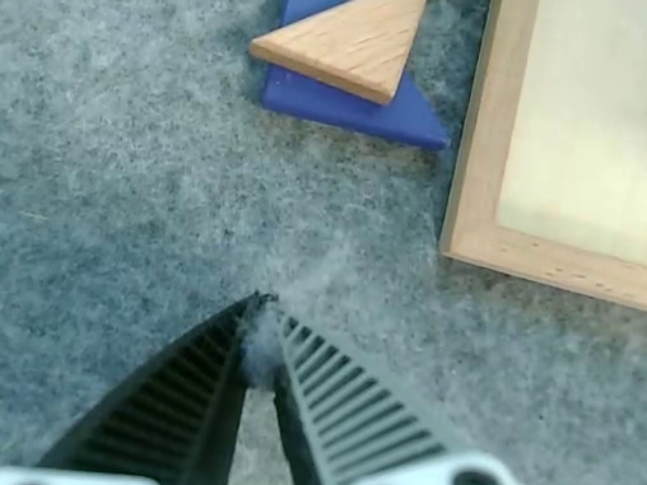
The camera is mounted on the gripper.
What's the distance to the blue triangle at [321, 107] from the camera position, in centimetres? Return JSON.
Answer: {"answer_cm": 13.7}
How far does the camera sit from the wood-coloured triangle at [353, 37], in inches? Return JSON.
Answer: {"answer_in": 5.2}
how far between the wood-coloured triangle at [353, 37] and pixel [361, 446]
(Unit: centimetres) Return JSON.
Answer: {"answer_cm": 8.9}
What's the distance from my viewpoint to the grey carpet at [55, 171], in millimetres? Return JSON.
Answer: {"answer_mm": 135}
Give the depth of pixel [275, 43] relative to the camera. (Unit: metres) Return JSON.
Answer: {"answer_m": 0.128}
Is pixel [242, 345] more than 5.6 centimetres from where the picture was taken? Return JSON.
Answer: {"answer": true}
